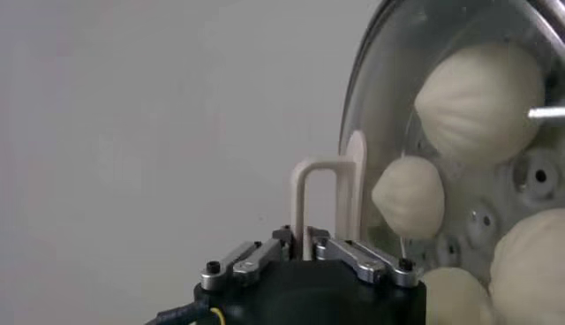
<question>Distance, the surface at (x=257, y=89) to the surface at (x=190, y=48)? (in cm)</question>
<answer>Looks like 13 cm.</answer>
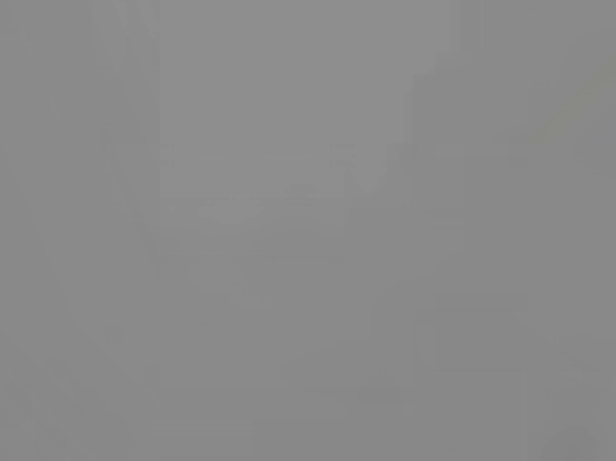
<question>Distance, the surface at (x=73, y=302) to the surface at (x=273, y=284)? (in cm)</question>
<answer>Looks like 12 cm.</answer>
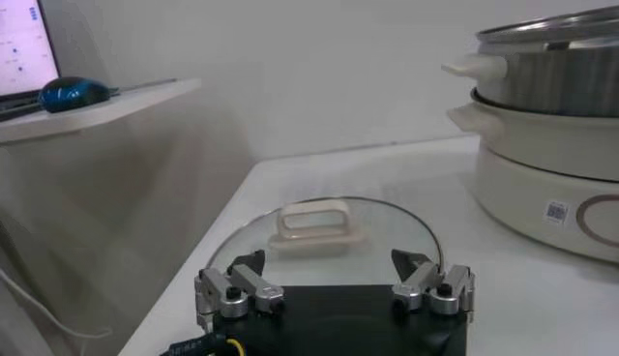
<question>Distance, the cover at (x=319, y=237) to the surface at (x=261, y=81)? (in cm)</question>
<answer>Looks like 44 cm.</answer>
